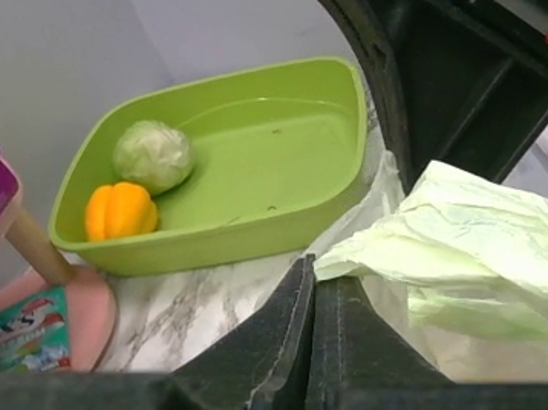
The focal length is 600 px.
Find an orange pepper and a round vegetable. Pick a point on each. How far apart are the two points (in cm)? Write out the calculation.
Orange pepper: at (123, 210), depth ≈ 65.8 cm
Round vegetable: at (153, 155), depth ≈ 70.8 cm
Difference across the image ≈ 6.7 cm
Depth difference = 70.8 - 65.8 = 5.0 cm
Total distance = sqrt(difference across the image^2 + depth difference^2) = sqrt(6.7^2 + 5.0^2) = 8.4 cm
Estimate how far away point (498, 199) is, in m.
0.133
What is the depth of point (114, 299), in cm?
63.6
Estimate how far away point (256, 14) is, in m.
0.838
